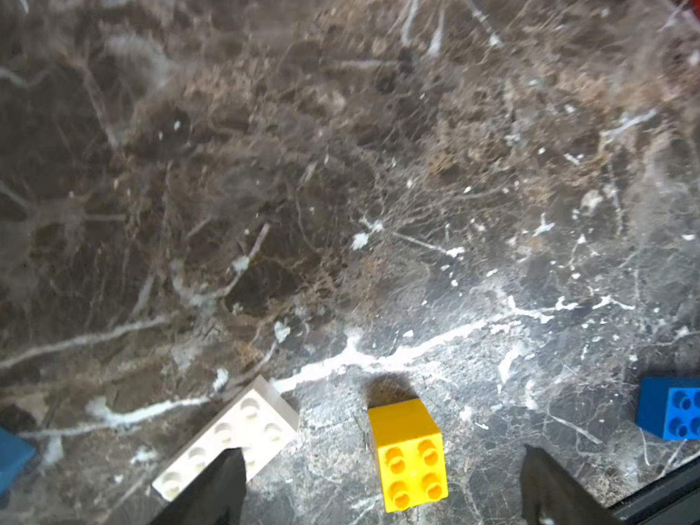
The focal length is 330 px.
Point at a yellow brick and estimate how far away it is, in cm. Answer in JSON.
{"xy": [408, 453], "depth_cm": 15.6}
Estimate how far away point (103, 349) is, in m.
0.165
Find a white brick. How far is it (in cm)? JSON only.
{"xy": [242, 430], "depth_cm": 16.1}
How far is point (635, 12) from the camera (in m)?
0.198
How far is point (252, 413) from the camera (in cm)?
16.1
